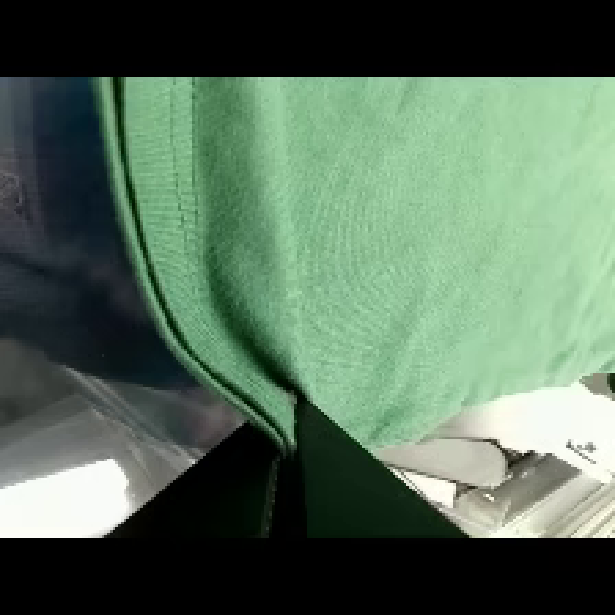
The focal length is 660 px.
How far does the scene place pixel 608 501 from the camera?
630 mm
